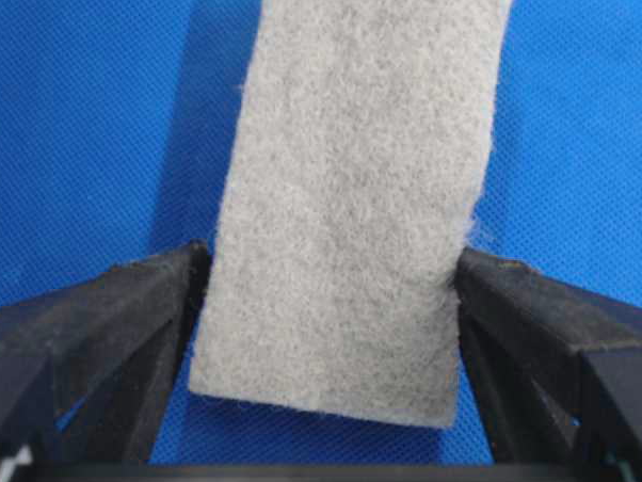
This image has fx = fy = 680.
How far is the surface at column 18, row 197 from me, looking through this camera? 6.9 inches
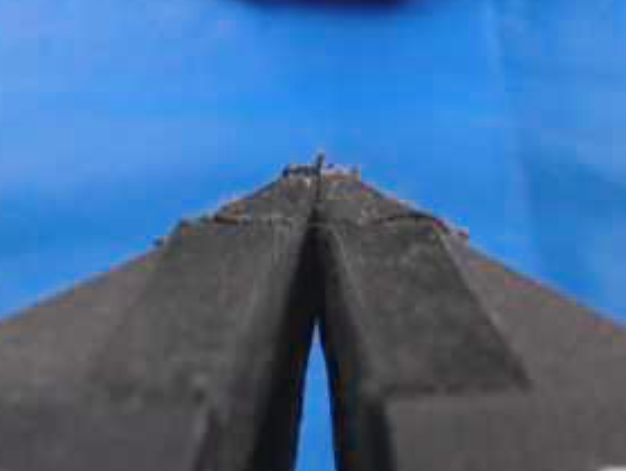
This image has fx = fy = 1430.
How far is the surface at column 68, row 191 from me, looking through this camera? 22.8 inches
